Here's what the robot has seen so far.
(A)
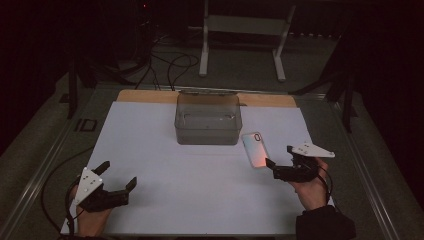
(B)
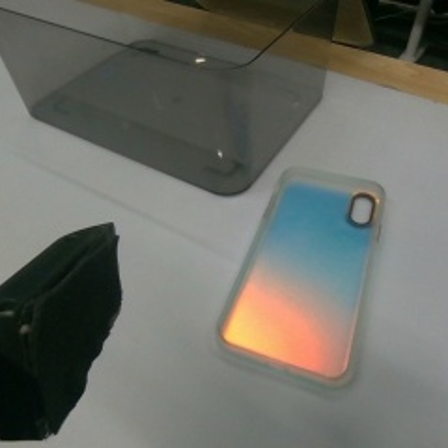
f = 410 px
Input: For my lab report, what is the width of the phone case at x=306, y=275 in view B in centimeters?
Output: about 7.4 cm
